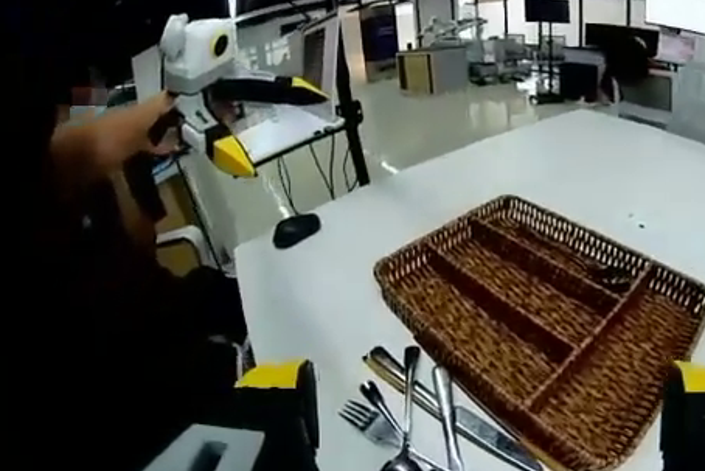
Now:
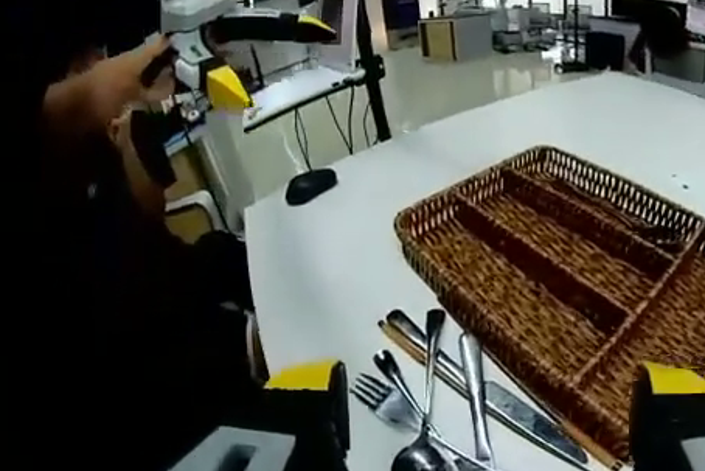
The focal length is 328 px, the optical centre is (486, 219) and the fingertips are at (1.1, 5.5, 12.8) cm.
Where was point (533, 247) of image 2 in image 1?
[494, 292]
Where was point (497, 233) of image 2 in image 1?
[464, 279]
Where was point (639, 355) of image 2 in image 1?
[587, 382]
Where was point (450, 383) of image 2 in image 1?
[425, 408]
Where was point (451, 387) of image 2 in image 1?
[426, 411]
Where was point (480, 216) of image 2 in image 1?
[449, 264]
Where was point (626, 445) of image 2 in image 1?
[573, 456]
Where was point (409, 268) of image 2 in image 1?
[388, 309]
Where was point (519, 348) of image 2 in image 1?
[481, 379]
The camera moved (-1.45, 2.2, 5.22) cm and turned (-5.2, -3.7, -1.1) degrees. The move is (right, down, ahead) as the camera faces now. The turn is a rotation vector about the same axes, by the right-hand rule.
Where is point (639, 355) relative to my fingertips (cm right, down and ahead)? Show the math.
Same point in image 1: (587, 382)
Lens distortion: too large to triangulate
Estimated depth ≈ 25.0 cm
Right of the camera ≈ 13.5 cm
Down from the camera ≈ 12.0 cm
Offset = (right, down, depth) − fingertips = (13.5, 12.0, 25.0) − (1.1, 5.5, 12.8) = (12.4, 6.5, 12.2) cm
Is that point where the fingertips would close? no
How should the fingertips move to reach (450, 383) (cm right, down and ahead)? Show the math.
Same point in image 1: (425, 408)
Lens distortion: too large to triangulate
Estimated depth ≈ 25.3 cm
Right of the camera ≈ -3.1 cm
Down from the camera ≈ 13.9 cm
Offset = (right, down, depth) − fingertips = (-3.1, 13.9, 25.3) − (1.1, 5.5, 12.8) = (-4.2, 8.4, 12.5) cm
Is that point where the fingertips would close? no
